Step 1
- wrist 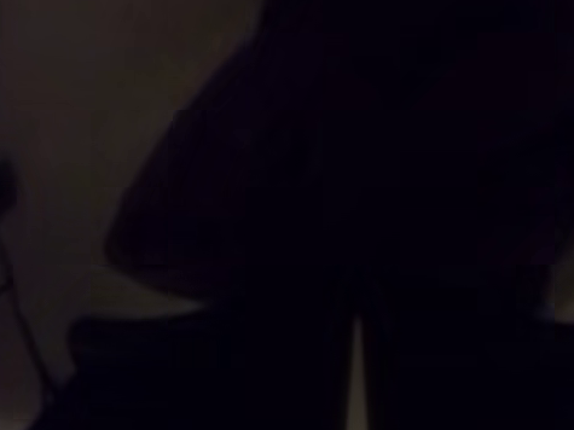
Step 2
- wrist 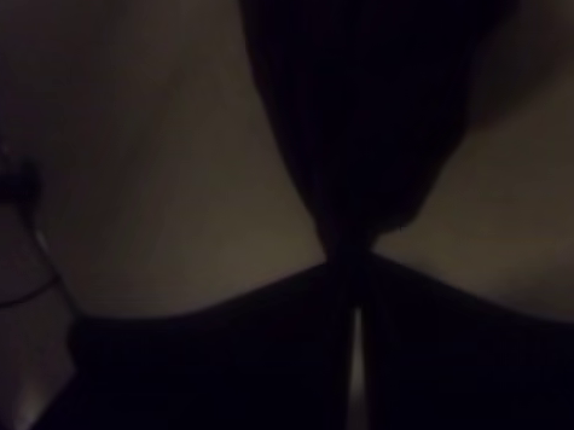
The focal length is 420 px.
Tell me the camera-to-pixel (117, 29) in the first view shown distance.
319 millimetres.
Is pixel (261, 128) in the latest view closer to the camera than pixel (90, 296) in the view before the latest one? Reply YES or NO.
YES.
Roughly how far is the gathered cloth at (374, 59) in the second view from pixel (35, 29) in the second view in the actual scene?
394 millimetres.
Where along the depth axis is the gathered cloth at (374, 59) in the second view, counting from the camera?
170 millimetres.
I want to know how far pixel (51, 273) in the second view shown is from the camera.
351 millimetres.
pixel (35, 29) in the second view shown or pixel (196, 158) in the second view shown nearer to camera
Pixel (196, 158) in the second view shown.
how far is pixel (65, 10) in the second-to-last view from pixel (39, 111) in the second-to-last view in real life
104 millimetres.
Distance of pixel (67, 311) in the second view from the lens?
345 millimetres.
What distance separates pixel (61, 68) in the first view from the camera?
331 millimetres.
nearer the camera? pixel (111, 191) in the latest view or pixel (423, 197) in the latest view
Pixel (423, 197) in the latest view.
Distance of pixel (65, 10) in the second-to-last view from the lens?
335 millimetres.
